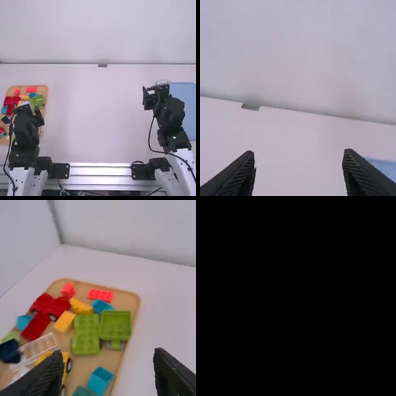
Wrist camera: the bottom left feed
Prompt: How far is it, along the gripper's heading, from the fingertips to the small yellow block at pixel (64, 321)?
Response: Still 23.2 cm.

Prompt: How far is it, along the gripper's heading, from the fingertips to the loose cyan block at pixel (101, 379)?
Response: Still 11.1 cm.

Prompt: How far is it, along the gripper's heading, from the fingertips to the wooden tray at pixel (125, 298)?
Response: Still 31.5 cm.

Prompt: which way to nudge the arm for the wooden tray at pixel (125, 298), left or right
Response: I'd say right.

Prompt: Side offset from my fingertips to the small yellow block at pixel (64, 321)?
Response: Around 9.9 cm left.

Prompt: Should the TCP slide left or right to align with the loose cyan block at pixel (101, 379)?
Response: My answer: left.

